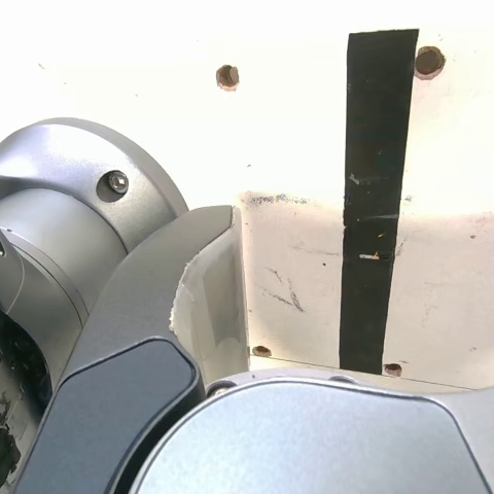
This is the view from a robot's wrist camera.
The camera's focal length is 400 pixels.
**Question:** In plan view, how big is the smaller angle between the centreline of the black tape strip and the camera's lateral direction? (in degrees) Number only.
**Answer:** 84

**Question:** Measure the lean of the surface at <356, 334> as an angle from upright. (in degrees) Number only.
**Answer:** 90

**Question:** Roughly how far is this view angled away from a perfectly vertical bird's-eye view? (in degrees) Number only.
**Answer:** 36

